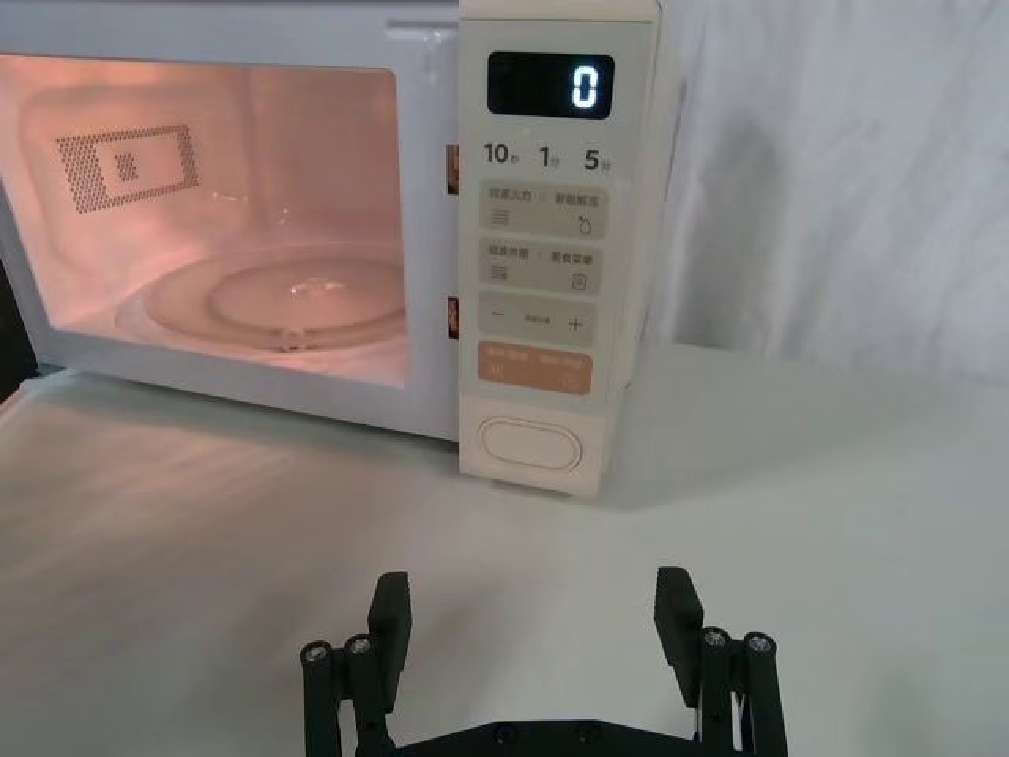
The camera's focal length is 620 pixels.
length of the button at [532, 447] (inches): 2.3
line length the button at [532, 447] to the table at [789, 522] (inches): 6.1
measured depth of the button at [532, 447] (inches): 13.4
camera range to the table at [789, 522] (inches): 13.9
